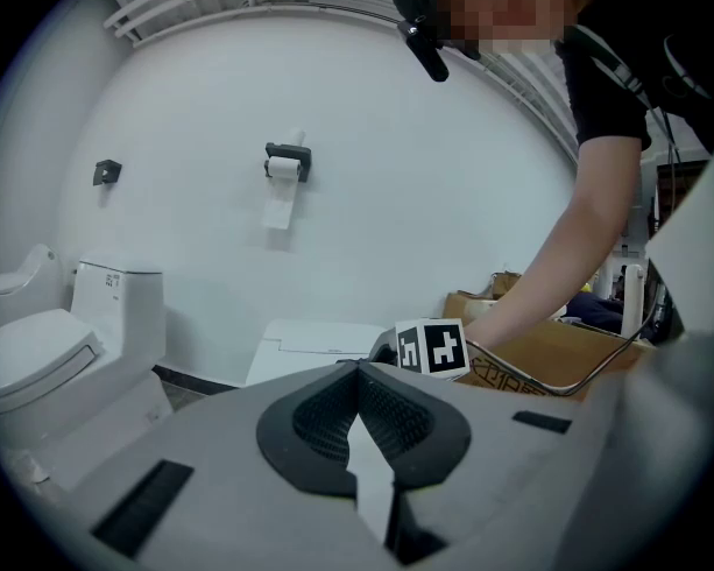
Measured point to point, the point at 251,241 and the paper holder at 285,163 are 31.1 centimeters apart.
The estimated depth of the point at 468,188 from the camera is 74.3 centimeters.
In the comparison between the paper holder at 285,163 and the point at 251,241, the closer to the camera is the paper holder at 285,163.
The distance from the camera to the point at 331,287 is 68.5 centimeters.
From the point at 405,305 to the point at 468,188 it is 69.3 centimeters.
Looking at the point at 310,331 and the point at 478,283, what sits nearer the lens is the point at 310,331.
